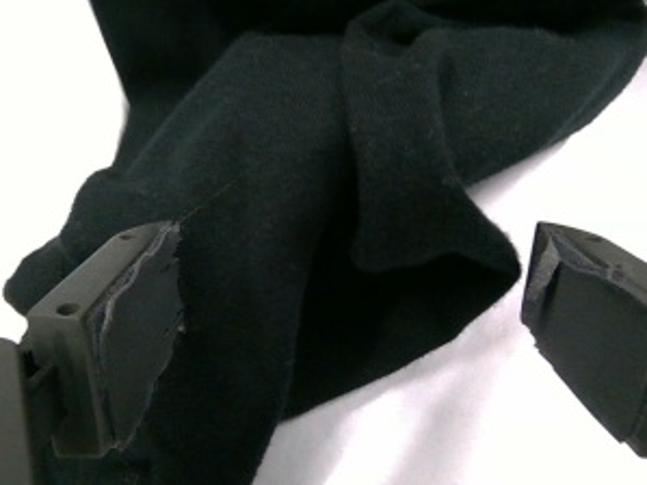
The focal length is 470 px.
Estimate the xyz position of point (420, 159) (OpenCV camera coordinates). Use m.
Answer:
(0.023, -0.020, 0.111)

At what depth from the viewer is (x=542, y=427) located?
5.05 inches

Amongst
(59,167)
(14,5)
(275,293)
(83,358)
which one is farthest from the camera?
(14,5)

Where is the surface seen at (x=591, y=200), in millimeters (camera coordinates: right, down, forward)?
(96, -15, 169)

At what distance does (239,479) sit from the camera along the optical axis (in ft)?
0.358

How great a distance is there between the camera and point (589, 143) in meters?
0.183

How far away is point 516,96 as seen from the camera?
14.5 cm

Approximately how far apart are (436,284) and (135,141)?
5.04 inches

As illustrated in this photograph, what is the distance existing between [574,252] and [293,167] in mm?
62

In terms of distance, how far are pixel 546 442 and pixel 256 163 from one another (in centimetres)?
10.6

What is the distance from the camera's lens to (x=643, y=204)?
6.57 inches

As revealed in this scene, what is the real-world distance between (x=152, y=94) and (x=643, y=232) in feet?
0.630

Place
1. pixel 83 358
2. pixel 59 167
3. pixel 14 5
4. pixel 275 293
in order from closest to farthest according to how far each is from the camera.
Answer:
pixel 83 358
pixel 275 293
pixel 59 167
pixel 14 5

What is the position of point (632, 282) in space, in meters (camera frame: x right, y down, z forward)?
(0.047, 0.006, 0.072)

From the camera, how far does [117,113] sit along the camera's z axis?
20.1 cm

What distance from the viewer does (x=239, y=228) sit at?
0.107 m

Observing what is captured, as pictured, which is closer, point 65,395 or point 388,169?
point 65,395

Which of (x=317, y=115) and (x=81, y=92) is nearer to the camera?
(x=317, y=115)

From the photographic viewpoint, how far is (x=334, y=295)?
0.136 metres

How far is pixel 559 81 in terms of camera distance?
15.6 cm

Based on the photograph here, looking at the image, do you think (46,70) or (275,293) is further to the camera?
(46,70)

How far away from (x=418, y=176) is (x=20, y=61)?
0.215 meters

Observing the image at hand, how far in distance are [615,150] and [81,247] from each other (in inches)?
7.36
